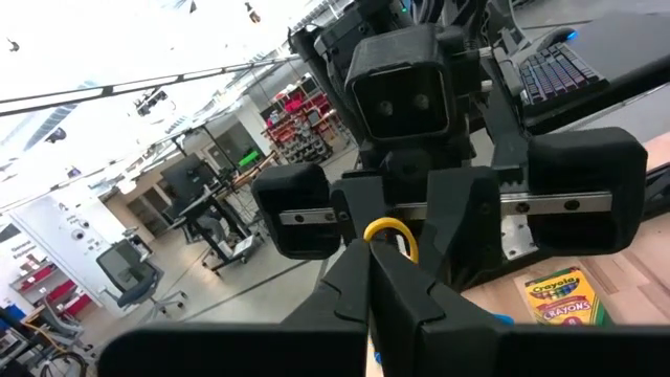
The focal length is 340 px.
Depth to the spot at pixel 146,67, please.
13.7 ft
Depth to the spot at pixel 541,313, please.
1.3 ft
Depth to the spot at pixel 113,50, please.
12.6 ft
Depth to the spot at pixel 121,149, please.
16.7 ft
